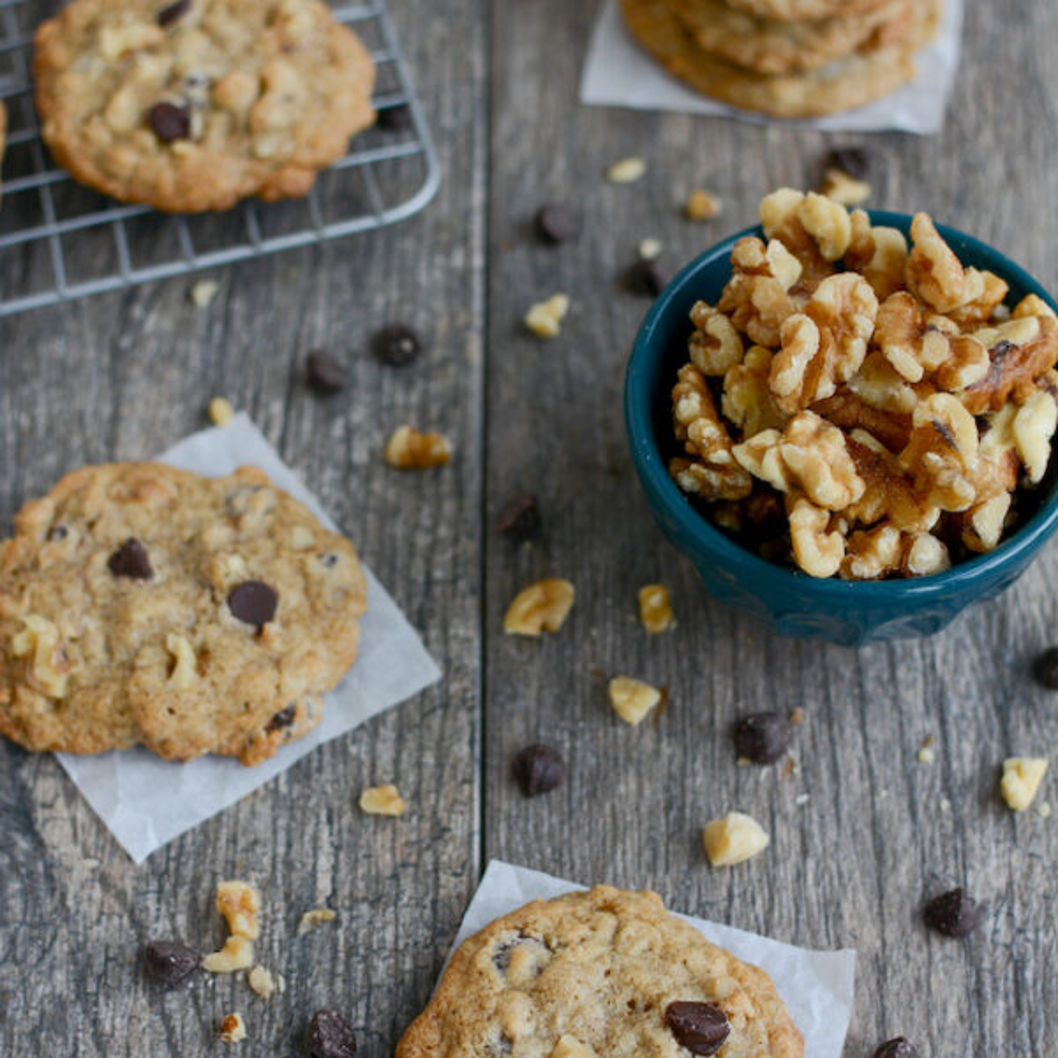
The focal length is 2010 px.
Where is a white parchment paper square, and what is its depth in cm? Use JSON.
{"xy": [223, 782], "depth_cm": 40.9}
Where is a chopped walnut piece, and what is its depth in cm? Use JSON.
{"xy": [824, 342], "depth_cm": 36.0}
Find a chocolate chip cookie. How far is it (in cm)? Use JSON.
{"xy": [602, 988], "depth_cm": 37.2}
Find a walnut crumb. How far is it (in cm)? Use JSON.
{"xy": [540, 607], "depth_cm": 42.4}
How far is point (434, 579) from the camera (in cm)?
43.0
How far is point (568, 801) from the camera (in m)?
0.407
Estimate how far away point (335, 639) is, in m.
0.411
